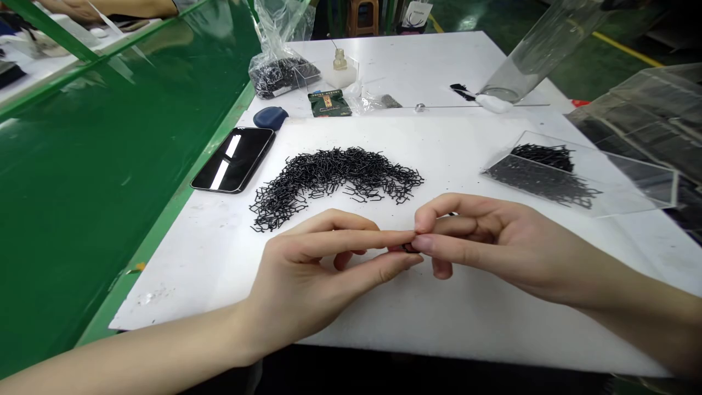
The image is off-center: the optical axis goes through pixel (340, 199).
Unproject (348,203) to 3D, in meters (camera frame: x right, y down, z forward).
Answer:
(0.010, 0.007, 0.210)

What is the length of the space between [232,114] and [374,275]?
46.8cm

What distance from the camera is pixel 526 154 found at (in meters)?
0.185

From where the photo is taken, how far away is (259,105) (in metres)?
0.374

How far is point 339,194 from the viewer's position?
0.712 ft

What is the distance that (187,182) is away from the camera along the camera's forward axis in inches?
10.83

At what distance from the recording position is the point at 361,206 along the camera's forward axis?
0.207 m

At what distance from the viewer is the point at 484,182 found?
0.217m

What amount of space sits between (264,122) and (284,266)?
0.325m

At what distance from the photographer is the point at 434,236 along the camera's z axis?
115 millimetres

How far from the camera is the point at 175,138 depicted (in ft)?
4.448

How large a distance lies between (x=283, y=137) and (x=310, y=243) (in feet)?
0.829

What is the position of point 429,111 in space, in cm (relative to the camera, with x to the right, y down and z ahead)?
(16.8, -21.7, 32.8)

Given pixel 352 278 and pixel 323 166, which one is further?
pixel 323 166

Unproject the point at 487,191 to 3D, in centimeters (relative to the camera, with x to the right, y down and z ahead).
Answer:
(17.8, -1.2, 21.1)

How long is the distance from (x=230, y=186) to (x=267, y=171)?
61 mm

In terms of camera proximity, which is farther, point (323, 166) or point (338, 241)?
point (323, 166)

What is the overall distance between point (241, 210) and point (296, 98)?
0.344 meters

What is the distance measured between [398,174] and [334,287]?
0.184m

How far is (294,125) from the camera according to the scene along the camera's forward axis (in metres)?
0.299
